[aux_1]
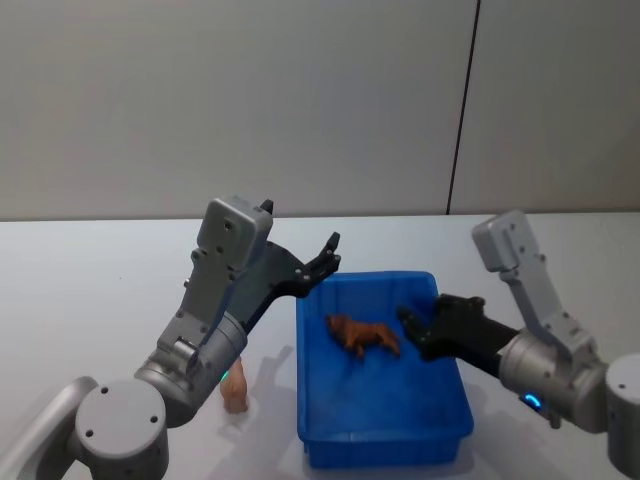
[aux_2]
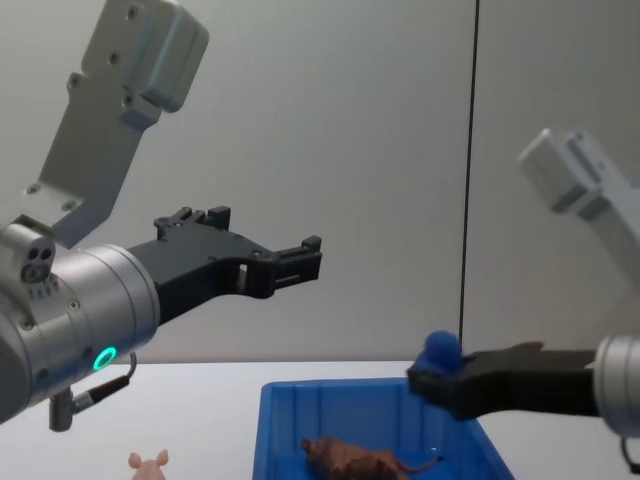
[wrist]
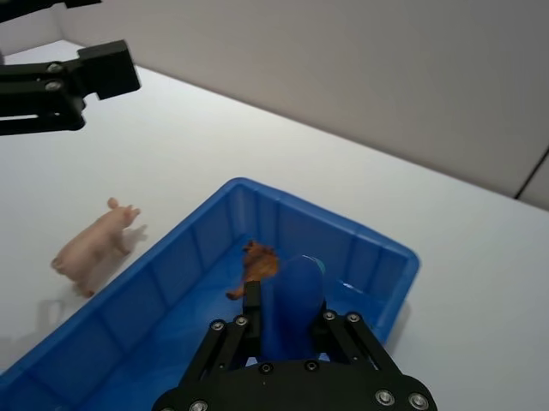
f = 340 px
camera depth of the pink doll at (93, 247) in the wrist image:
30.0 cm
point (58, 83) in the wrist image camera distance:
12.5 cm
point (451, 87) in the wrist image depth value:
38.3 cm
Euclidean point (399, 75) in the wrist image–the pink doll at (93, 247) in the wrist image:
38.7 cm
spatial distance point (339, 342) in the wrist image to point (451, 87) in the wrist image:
35.8 cm
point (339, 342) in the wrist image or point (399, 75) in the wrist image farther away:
point (399, 75) in the wrist image
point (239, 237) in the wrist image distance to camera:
35.2 cm
